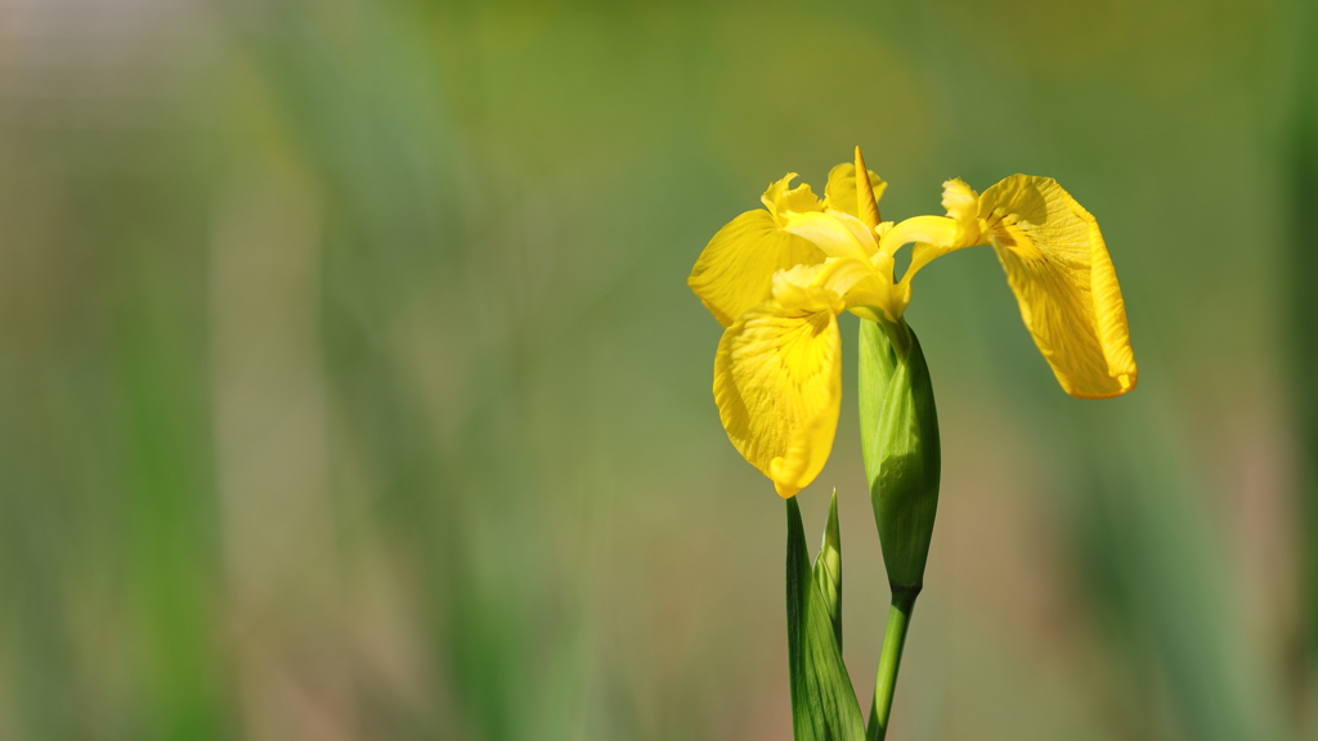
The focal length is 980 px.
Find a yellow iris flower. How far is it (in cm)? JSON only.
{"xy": [855, 274], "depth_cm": 17.7}
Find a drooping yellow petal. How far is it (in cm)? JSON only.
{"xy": [1061, 283], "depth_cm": 18.8}
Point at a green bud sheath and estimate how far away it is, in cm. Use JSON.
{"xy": [899, 447], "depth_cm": 17.9}
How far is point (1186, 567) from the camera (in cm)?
26.0
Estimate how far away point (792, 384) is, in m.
0.171
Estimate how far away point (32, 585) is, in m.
0.235
